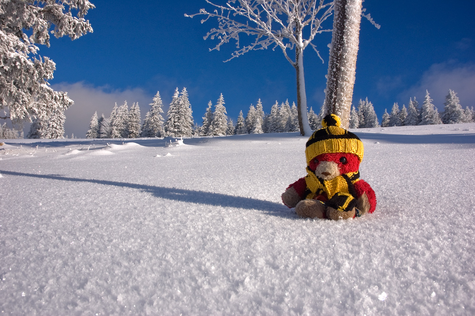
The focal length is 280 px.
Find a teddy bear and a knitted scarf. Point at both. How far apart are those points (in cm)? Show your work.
Teddy bear: at (332, 177), depth: about 63.6 cm
Knitted scarf: at (334, 189), depth: about 64.1 cm
Offset in the image plane: about 3.0 cm
Depth offset = 64.1 - 63.6 = 0.5 cm
Total distance = sqrt(offset in the image plane^2 + depth offset^2) = sqrt(3.0^2 + 0.5^2) = 3.0 cm
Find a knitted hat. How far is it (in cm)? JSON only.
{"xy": [332, 140], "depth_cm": 65.0}
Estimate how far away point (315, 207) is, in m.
0.596
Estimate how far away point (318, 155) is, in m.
0.662
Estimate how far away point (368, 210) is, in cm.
61.1
